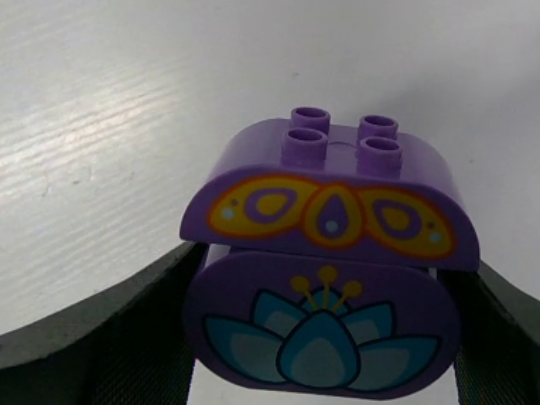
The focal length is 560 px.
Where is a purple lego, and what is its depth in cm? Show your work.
Pixel: (337, 312)
Opposite edges: (186, 238), (477, 266)
Apparent size = sqrt((477 - 186)^2 + (266 - 238)^2) = 292 px
Real size ≈ 5.9 cm
Depth = focal length * real size / apparent size = 560 * 5.9 / 292 = 11.3 cm
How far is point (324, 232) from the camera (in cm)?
10.9
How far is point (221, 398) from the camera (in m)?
0.293
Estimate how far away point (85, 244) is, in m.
0.271
